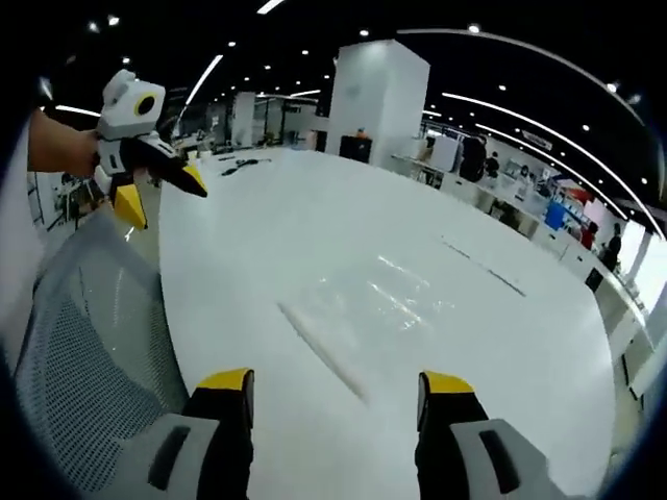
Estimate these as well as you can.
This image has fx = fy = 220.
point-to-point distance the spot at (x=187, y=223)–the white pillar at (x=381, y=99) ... 9.1 ft
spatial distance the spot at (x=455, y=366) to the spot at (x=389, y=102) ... 9.9 ft
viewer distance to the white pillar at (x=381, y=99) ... 6.9 ft
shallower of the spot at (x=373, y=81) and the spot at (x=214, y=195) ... the spot at (x=214, y=195)
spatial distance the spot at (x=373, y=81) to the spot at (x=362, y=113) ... 1.7 ft
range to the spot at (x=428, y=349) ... 0.8 ft
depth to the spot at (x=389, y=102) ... 7.1 ft
